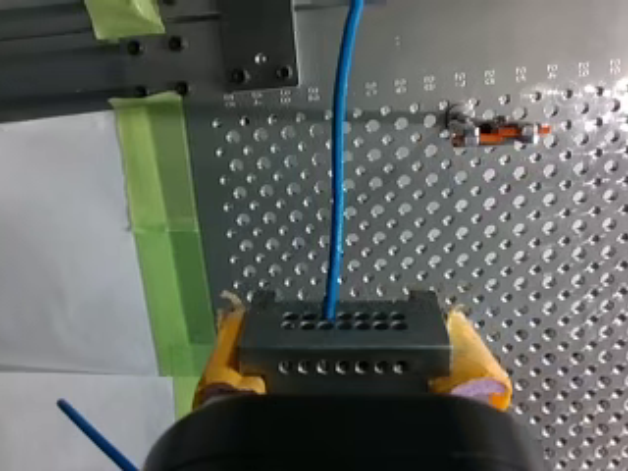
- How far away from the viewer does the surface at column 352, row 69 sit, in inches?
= 16.0
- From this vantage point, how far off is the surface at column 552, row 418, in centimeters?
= 44.7
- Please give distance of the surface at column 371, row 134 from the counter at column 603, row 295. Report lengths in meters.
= 0.204
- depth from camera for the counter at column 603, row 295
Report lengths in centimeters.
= 42.1
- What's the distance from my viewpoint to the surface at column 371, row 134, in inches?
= 16.3
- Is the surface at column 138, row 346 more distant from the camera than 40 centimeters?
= Yes
